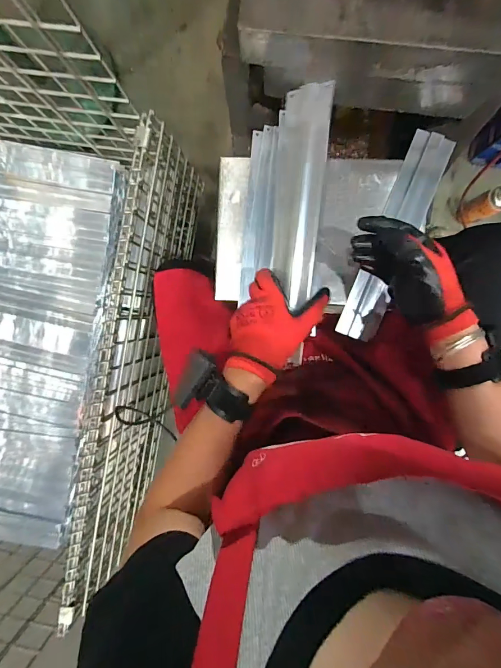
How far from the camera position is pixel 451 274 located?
402 millimetres

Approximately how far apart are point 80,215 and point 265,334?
96.8 centimetres

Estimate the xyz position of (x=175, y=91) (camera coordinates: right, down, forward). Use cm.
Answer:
(-23.3, -75.2, 112.6)

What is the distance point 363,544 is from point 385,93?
59.7cm

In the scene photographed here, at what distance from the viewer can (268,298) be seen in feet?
1.42

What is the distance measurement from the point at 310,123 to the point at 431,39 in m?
0.16

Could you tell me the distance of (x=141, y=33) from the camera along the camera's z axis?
3.605ft

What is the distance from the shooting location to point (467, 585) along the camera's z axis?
209 mm

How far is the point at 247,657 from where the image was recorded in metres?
0.19

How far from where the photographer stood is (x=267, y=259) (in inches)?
22.39

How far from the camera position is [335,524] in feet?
0.83

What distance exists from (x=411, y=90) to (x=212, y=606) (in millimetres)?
668

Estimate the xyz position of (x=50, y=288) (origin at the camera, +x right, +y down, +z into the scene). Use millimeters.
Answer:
(-591, -134, 1071)

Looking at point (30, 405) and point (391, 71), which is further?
point (30, 405)

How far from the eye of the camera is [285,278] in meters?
0.47

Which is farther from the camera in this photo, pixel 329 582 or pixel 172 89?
pixel 172 89

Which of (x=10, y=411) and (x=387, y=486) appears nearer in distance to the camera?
(x=387, y=486)

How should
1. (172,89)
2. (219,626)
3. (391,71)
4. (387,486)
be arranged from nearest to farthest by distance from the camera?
(219,626), (387,486), (391,71), (172,89)

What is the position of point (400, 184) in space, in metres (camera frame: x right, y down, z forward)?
(0.231, -0.231, 0.561)

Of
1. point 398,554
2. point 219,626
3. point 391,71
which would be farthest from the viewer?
point 391,71

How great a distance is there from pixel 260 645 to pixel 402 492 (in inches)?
5.59

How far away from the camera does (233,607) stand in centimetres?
20.9

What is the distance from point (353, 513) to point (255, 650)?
0.347 feet
